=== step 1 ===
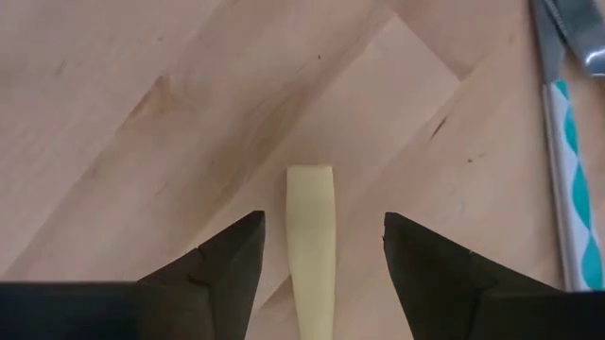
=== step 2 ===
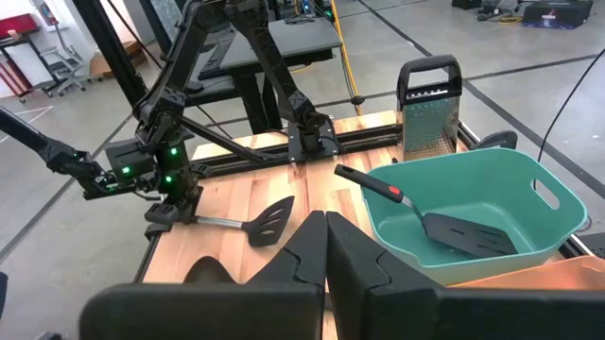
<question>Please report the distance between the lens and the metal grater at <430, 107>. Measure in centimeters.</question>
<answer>59.0</answer>
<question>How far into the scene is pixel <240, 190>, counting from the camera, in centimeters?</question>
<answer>75.5</answer>
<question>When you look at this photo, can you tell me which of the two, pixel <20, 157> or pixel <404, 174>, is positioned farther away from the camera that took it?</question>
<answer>pixel <20, 157></answer>
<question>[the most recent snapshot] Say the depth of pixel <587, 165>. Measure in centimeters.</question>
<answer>176.3</answer>
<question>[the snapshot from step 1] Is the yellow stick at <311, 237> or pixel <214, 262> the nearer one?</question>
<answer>pixel <214, 262></answer>
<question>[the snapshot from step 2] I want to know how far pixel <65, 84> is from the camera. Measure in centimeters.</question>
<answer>516.6</answer>
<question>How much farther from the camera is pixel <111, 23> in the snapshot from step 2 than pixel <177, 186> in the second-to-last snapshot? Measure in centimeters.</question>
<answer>48.5</answer>
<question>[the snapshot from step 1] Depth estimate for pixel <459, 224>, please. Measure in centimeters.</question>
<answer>14.0</answer>
